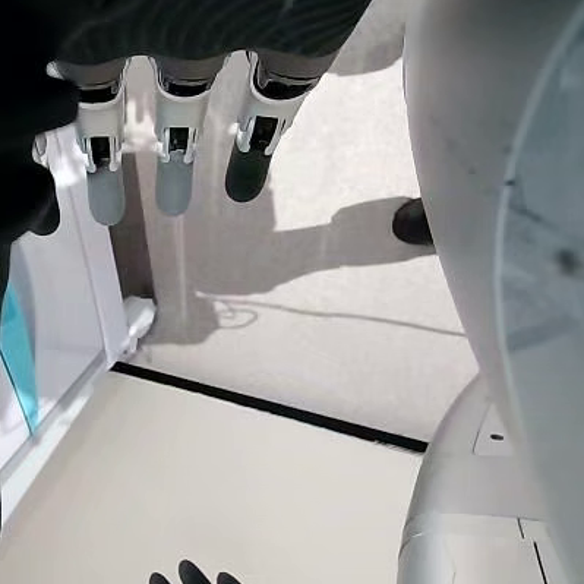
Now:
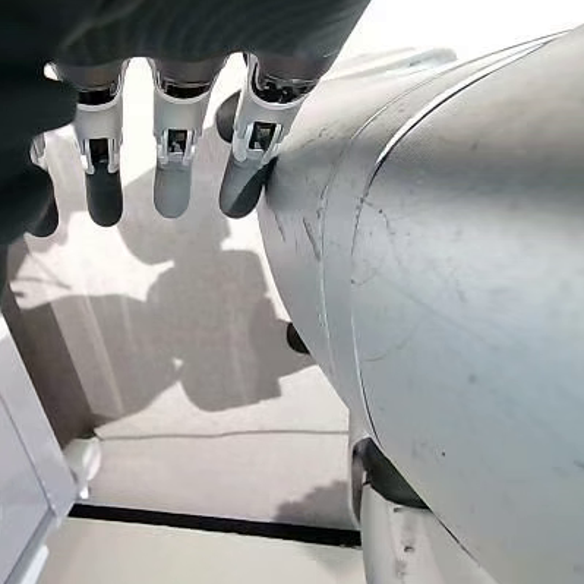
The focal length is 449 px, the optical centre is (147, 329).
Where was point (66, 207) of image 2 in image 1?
hidden
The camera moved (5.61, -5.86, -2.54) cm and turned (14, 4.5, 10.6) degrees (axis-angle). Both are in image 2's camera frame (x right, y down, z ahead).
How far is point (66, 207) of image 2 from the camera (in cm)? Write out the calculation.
In image 1: hidden, so can't triangulate
Depth ≈ 73.7 cm
